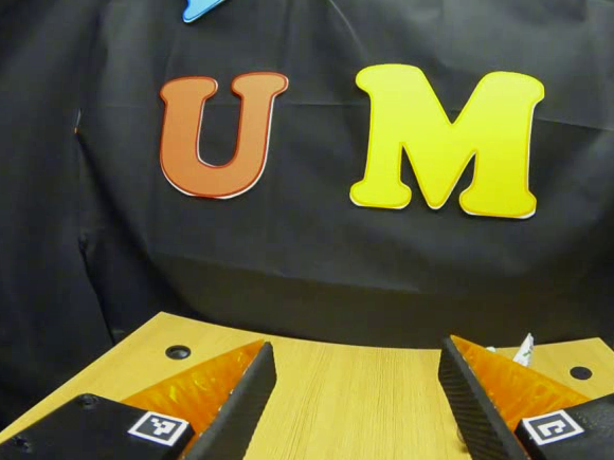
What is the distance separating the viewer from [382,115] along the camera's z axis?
22.94 inches

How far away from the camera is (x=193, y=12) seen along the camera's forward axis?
0.628 meters

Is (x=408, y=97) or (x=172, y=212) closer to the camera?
(x=408, y=97)

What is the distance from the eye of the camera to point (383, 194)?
2.036 feet

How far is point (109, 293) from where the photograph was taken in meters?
0.892

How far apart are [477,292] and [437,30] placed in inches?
24.49

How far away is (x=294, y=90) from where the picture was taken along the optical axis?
24.61 inches

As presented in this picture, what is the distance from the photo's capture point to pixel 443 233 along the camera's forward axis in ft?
2.034

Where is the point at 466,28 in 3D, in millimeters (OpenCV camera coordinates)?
(298, -455, 500)

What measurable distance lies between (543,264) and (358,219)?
40.8 centimetres

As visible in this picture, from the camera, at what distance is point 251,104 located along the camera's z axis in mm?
652

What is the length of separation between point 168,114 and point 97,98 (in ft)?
0.869

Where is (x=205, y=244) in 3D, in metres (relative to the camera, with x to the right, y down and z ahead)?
(-0.232, 0.040, 0.749)

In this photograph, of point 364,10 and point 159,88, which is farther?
point 159,88

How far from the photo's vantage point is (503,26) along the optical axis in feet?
1.572

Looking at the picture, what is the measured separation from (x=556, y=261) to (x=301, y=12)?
0.810 m

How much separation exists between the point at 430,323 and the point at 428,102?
52.1 cm

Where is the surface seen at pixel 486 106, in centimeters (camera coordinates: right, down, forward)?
(33.0, -26.4, 52.9)

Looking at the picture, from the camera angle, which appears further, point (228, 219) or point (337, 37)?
point (228, 219)

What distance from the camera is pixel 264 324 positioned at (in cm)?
77.0

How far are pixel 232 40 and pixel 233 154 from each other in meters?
0.295
